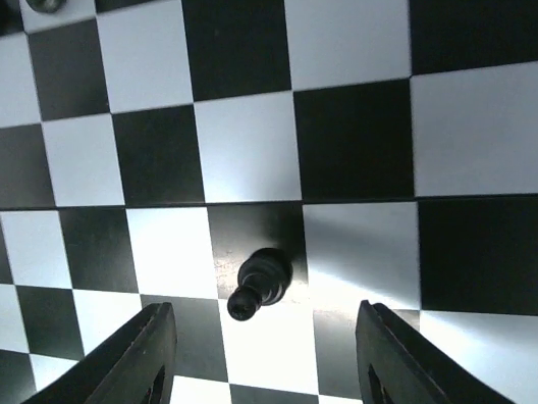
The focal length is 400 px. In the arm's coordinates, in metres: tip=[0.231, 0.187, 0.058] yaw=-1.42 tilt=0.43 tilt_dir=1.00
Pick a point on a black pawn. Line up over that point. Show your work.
Black pawn: at (266, 273)
Where the gripper would land: (294, 283)
Gap right in the image ≈ -0.008 m
Gap up in the image ≈ 0.003 m
Image right, in the arm's axes = (cos(yaw), sin(yaw)) = (cos(-1.42), sin(-1.42)) = (0.150, -0.989)
Image up, in the arm's axes = (-sin(yaw), cos(yaw)) = (0.989, 0.150)
Move = gap right × image right + gap up × image up = -0.008 × (0.150, -0.989) + 0.003 × (0.989, 0.150) = (0.002, 0.008) m
Target = tip + move = (0.231, 0.187) + (0.002, 0.008) = (0.233, 0.195) m
Distance to move = √(0.002² + 0.008²) = 0.008 m
Lined up to begin with (within 0.02 m)? 0.008 < 0.02, so yes
